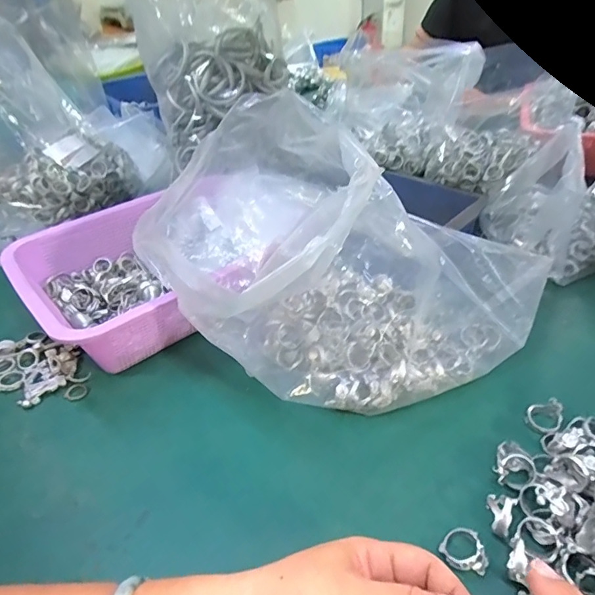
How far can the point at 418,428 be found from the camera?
37.8cm

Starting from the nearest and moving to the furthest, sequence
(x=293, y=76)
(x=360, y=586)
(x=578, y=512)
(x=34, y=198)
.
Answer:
(x=360, y=586) < (x=578, y=512) < (x=34, y=198) < (x=293, y=76)

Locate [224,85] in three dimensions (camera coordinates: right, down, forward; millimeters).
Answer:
(-102, -298, 631)

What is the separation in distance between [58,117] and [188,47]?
0.40 meters

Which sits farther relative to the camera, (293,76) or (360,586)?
(293,76)

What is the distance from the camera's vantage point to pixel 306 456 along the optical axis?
362 millimetres

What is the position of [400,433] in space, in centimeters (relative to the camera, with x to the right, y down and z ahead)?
(8.6, 11.3, 37.5)

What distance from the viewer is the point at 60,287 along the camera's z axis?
49.9cm

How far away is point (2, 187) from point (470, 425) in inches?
26.09

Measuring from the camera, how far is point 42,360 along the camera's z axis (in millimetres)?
452

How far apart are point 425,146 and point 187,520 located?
1.783 ft

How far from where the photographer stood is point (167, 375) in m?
0.44

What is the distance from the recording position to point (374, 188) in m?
0.35

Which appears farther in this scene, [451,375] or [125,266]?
[125,266]

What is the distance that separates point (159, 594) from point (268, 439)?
0.16 m

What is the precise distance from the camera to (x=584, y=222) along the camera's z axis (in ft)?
1.79

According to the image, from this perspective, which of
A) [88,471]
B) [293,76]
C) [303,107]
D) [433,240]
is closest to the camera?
[88,471]

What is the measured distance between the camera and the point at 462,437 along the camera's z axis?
14.58 inches

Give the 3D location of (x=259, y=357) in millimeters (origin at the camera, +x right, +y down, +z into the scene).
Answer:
(-36, 56, 421)

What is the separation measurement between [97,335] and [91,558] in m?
0.16

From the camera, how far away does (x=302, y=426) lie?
38.3 centimetres

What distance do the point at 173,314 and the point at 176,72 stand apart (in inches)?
15.82
